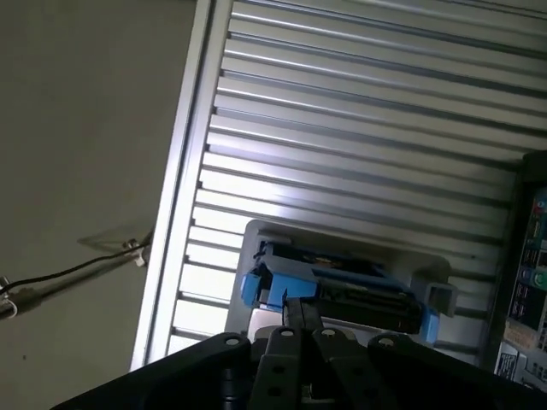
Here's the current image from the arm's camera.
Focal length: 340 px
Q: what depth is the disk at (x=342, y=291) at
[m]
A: approx. 0.200 meters
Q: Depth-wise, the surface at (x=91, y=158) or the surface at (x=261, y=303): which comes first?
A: the surface at (x=261, y=303)
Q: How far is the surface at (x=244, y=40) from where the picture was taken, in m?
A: approx. 0.351 meters
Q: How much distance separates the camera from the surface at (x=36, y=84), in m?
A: approx. 1.154 meters
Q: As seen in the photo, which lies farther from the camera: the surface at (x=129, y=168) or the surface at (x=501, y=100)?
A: the surface at (x=129, y=168)
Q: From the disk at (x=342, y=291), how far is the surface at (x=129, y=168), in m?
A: approx. 1.105 meters
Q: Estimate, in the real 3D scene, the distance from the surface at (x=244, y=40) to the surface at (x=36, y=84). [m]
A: approx. 1.160 meters
